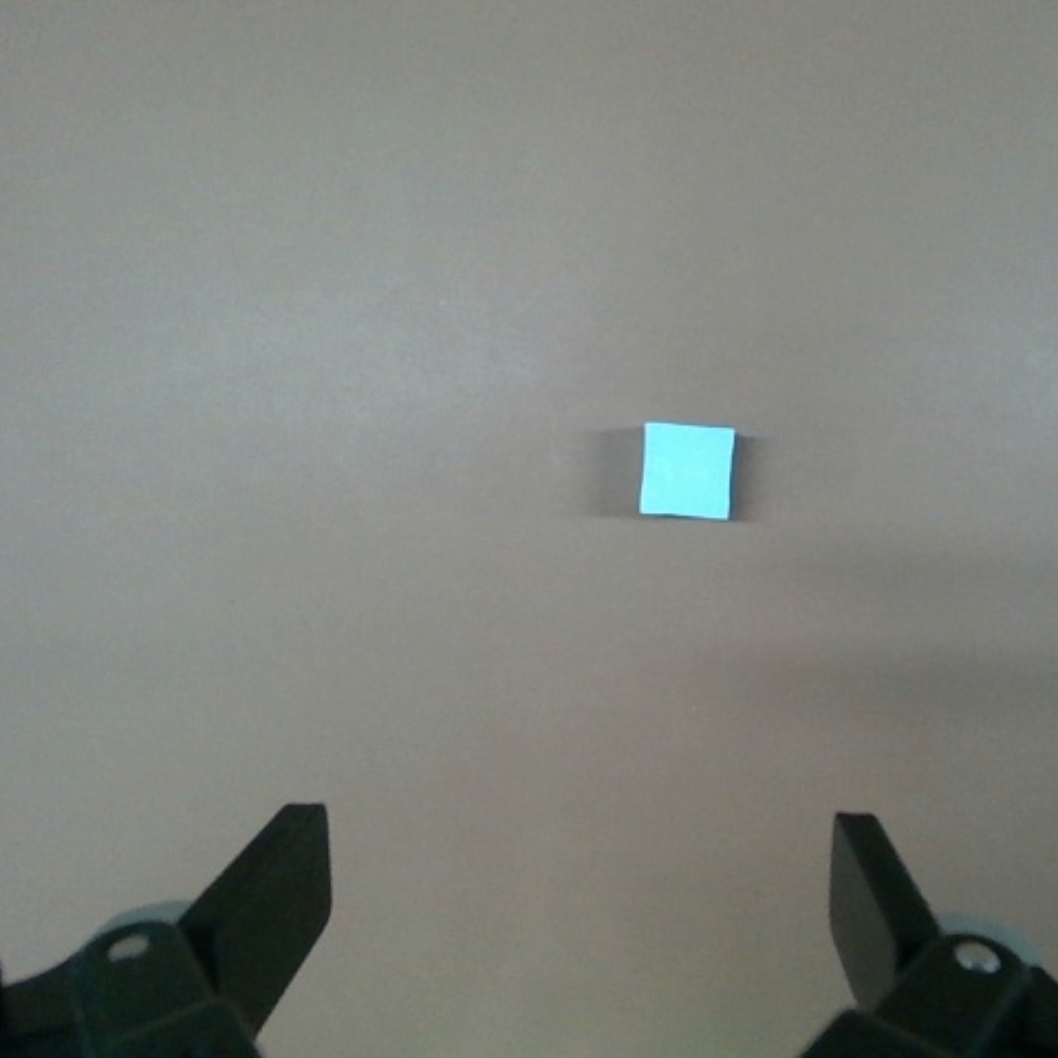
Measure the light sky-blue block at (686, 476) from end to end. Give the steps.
Physical size: about 5.9 cm
Edge pixels: (684, 517), (690, 427)
Apparent size = sqrt((690 - 684)^2 + (517 - 427)^2) = 90 px
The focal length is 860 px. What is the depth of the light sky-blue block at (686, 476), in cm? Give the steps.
Depth = focal length * physical size / apparent size = 860 * 5.9 / 90 = 56.4 cm
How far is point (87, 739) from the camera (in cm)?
65.0
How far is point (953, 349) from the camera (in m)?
0.61
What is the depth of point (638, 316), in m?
0.61
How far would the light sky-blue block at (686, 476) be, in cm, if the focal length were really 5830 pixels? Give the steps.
Depth = focal length * physical size / apparent size = 5830 * 5.9 / 90 = 382.2 cm
